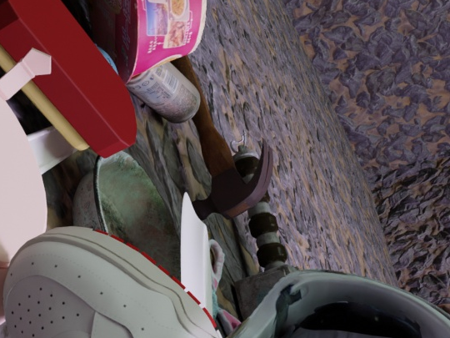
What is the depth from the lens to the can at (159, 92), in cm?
87.1
